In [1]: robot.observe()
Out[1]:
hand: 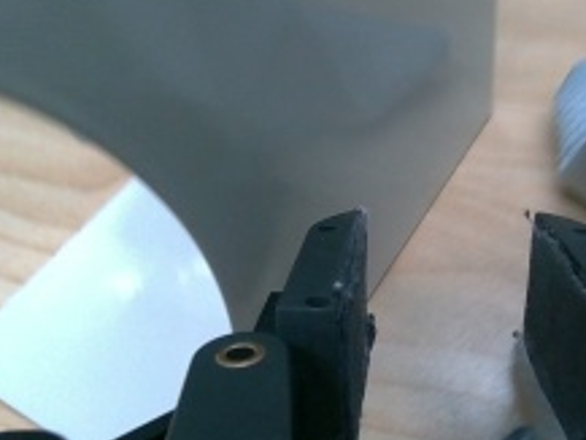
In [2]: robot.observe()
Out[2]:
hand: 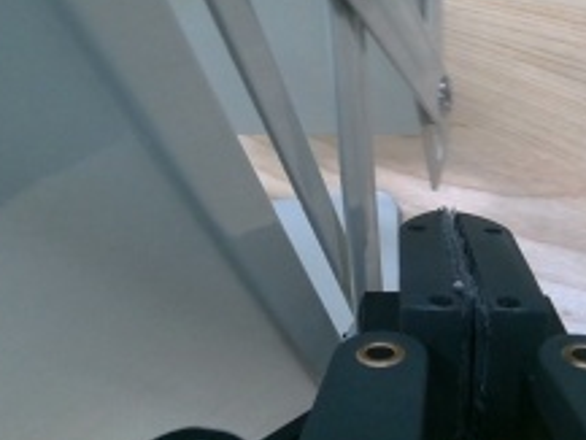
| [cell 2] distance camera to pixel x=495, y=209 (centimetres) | 16.1 |
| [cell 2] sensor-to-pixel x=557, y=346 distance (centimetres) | 6.8 |
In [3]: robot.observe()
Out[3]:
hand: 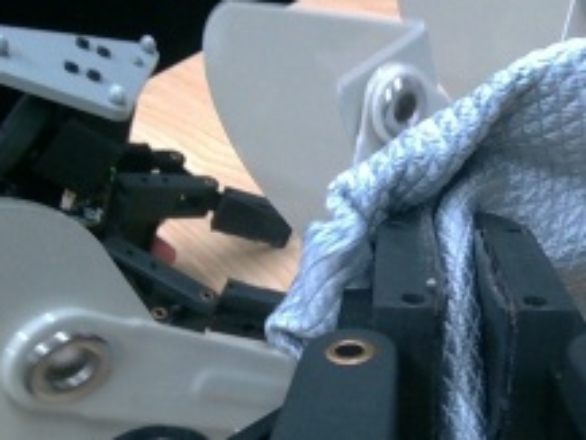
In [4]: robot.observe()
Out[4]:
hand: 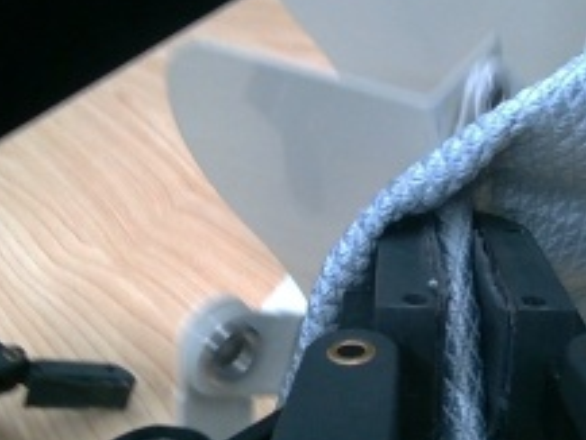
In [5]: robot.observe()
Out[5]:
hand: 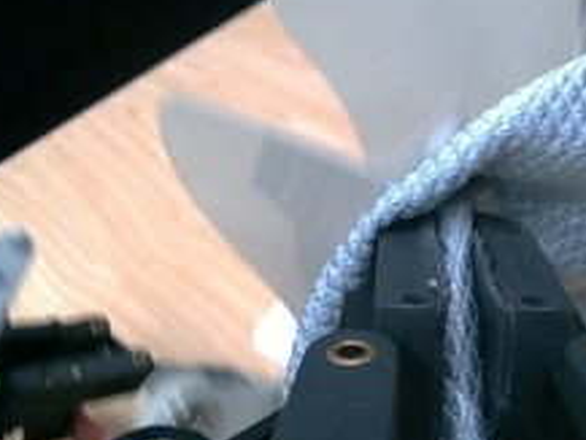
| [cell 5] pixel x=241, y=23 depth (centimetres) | 54.9 |
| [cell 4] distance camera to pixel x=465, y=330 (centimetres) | 8.4 |
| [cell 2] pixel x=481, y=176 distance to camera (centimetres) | 16.9 |
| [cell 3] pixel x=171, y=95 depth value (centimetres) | 51.3 |
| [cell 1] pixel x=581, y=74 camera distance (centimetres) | 15.4 |
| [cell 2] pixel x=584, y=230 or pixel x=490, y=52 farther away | pixel x=490, y=52 |
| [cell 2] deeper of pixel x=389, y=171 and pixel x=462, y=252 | pixel x=389, y=171 |
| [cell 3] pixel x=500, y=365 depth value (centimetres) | 7.5 |
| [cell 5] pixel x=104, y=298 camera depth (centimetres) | 34.7 |
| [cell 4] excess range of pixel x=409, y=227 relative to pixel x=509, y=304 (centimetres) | 2.2 |
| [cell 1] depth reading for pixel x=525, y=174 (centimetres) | 15.8 |
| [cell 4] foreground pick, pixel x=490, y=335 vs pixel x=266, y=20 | pixel x=490, y=335 |
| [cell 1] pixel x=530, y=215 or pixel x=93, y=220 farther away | pixel x=93, y=220 |
